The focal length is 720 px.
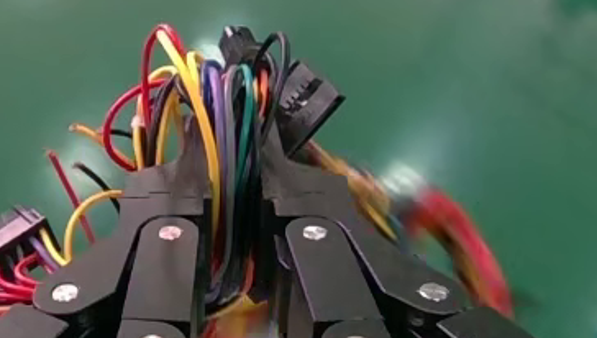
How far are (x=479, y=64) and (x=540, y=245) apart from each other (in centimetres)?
105.4

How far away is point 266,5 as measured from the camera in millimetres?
2835

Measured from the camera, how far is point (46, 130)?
1.85 meters

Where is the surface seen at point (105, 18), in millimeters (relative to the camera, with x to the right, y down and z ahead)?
(-654, -510, 2344)

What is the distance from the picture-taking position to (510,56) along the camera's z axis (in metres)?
3.31

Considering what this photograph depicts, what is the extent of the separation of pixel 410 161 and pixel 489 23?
1.40m

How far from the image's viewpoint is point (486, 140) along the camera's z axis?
2699 millimetres

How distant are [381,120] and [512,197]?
48.6 centimetres

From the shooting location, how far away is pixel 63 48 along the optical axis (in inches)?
83.98

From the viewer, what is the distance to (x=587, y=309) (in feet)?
7.19

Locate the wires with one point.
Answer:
(217,114)

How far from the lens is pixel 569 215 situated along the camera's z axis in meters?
2.53

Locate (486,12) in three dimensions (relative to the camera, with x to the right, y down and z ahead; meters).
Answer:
(0.893, -0.765, 3.621)

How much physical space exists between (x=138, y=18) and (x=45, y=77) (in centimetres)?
52.3

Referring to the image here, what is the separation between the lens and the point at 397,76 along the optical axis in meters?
2.80
